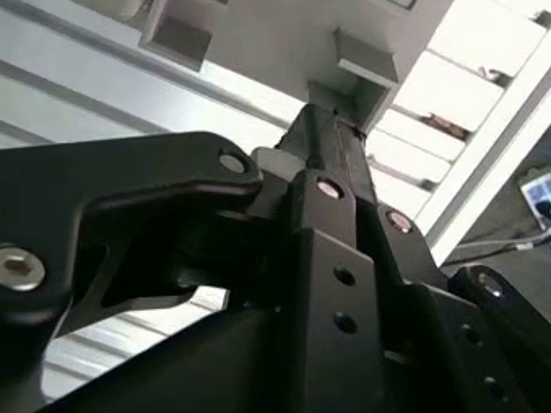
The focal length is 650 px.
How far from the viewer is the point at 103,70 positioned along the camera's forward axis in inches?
14.54

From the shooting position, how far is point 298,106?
1.239ft

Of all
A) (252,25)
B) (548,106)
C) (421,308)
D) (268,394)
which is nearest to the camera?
(268,394)

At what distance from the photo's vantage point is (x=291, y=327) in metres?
0.084

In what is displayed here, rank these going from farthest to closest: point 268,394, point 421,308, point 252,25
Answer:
point 252,25 > point 421,308 > point 268,394

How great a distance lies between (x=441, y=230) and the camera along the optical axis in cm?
42.5

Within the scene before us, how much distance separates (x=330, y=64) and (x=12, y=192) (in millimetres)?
289

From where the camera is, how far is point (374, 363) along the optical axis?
8.3cm

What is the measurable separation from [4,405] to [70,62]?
32.5 cm

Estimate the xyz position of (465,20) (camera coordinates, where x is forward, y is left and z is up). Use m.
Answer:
(0.343, -0.103, 0.101)

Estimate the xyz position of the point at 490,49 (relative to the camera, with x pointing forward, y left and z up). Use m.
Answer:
(0.353, -0.119, 0.087)

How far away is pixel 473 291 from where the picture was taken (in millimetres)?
120

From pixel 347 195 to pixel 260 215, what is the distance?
0.070 feet

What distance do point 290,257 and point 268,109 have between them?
286 millimetres

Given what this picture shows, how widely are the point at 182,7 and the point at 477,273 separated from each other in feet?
0.838

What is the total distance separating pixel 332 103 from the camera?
0.353 m

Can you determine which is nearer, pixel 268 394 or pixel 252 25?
pixel 268 394

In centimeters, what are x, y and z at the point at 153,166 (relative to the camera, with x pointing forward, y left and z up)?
(10.5, 2.0, 0.7)

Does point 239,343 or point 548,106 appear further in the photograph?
point 548,106

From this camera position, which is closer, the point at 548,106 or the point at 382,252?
the point at 382,252

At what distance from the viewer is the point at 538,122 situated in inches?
14.77

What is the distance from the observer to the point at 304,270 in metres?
0.094

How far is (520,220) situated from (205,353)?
144.6cm
